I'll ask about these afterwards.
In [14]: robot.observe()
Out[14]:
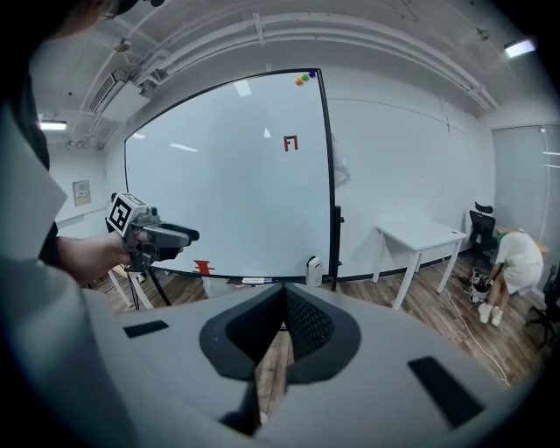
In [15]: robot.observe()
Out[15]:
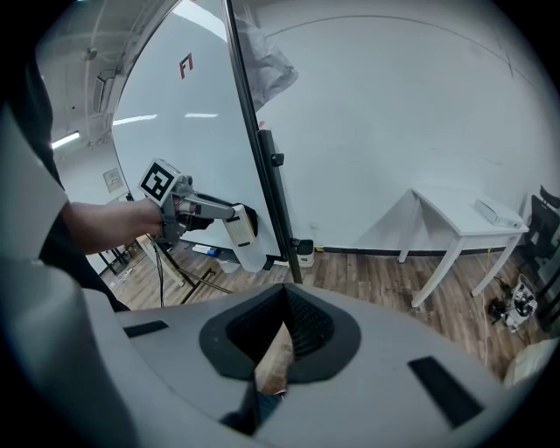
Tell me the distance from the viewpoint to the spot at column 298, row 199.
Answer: 124.1 centimeters.
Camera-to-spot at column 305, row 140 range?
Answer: 94.9 centimeters.
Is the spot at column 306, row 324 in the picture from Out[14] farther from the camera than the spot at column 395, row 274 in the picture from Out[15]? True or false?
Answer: False.
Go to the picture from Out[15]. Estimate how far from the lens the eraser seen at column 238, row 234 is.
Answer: 30.5 centimeters.
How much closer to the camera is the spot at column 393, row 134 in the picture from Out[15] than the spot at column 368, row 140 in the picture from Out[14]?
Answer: 47.2 centimeters.
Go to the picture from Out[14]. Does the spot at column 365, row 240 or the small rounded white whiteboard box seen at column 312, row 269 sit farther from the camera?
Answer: The spot at column 365, row 240.
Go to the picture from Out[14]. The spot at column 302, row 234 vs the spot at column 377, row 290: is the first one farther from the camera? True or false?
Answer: False.
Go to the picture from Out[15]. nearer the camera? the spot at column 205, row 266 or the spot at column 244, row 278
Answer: The spot at column 244, row 278.
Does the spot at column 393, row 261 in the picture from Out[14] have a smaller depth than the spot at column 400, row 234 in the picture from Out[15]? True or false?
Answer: False.
